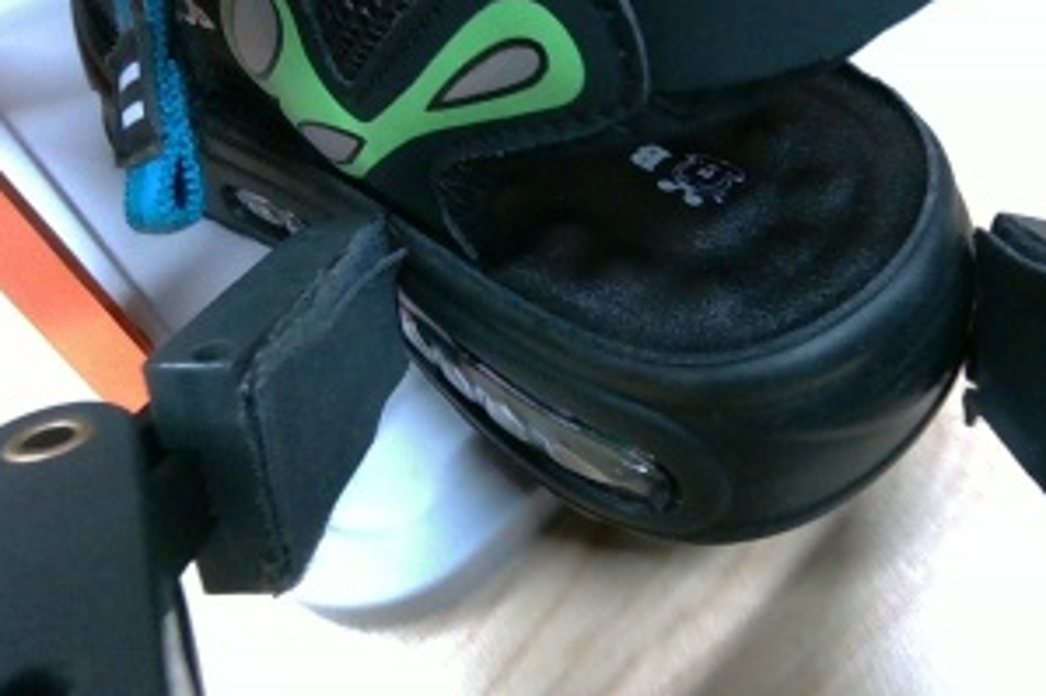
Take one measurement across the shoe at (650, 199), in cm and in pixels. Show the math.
True size ≈ 10.8 cm
Edge pixels: (131, 199), (960, 199)
Apparent size = 960 - 131 = 829 px
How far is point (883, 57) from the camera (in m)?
0.175
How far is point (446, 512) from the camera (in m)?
0.107
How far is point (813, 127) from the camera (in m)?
0.097
